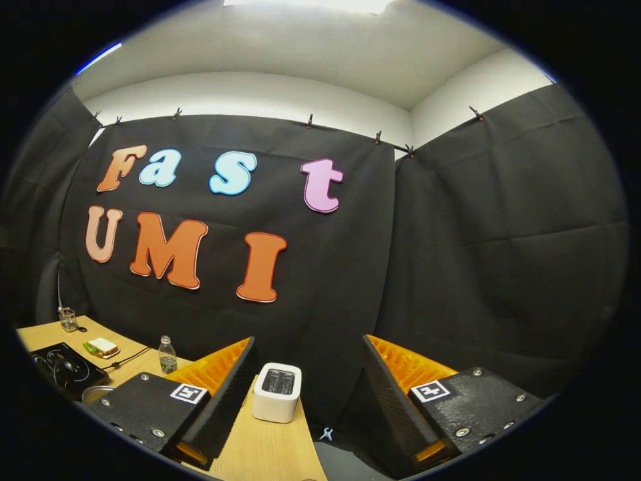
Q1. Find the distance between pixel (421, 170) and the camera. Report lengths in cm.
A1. 84.3

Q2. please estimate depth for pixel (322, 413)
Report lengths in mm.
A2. 704

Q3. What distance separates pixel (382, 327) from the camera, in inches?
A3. 29.8

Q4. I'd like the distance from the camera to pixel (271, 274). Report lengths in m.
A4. 0.765

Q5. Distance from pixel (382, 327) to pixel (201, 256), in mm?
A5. 749

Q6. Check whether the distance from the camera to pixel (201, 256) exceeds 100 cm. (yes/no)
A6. No

